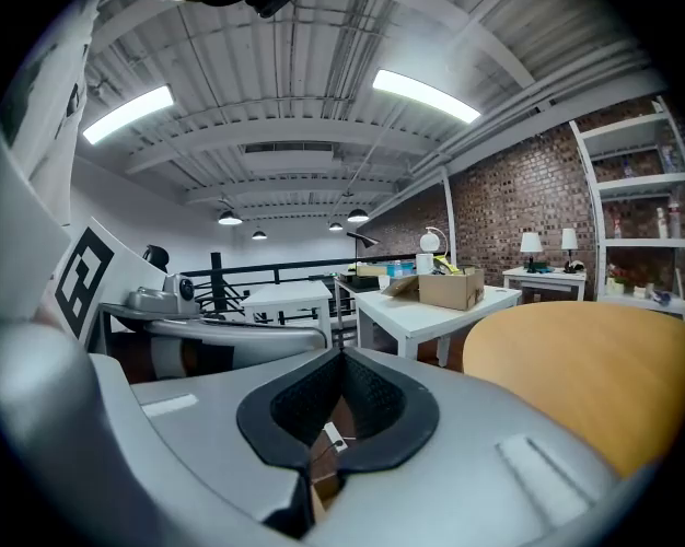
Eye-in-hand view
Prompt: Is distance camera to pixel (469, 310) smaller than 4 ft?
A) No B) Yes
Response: B

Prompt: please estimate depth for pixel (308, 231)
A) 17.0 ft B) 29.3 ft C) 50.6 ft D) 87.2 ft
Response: A

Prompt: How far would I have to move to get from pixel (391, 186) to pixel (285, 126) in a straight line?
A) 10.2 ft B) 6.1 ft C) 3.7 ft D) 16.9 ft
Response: A

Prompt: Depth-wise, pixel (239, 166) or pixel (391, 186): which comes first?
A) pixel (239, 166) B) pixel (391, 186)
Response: A

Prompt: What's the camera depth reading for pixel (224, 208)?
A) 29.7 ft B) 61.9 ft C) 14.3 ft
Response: C

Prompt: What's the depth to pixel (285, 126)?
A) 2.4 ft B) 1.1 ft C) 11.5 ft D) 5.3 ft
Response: D

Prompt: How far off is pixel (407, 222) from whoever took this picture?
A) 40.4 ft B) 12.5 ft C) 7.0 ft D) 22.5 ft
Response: B

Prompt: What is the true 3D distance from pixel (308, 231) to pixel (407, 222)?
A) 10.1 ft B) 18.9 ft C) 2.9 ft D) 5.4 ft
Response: A

